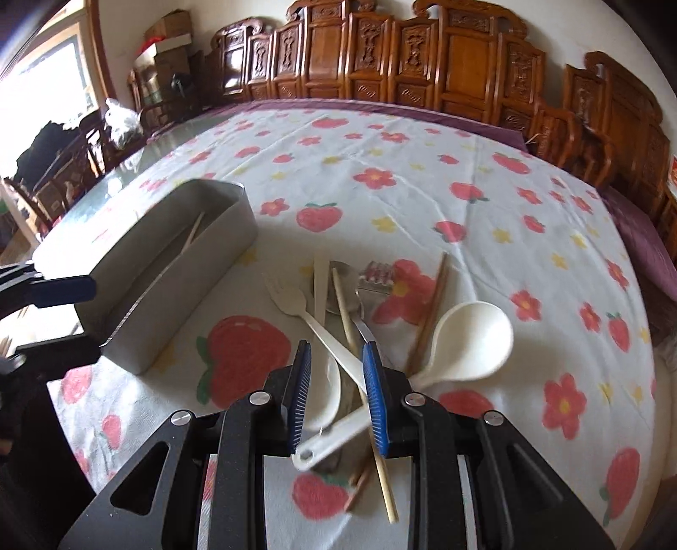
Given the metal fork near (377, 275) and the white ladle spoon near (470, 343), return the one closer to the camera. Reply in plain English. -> The white ladle spoon is the nearer one.
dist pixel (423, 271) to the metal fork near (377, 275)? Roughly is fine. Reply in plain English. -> The distance is about 5 centimetres.
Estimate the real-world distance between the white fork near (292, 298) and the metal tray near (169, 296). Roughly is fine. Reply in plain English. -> My estimate is 10 centimetres.
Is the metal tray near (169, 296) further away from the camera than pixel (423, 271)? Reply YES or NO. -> NO.
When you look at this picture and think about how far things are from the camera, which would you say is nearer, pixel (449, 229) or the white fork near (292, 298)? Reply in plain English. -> The white fork near (292, 298) is nearer the lens.
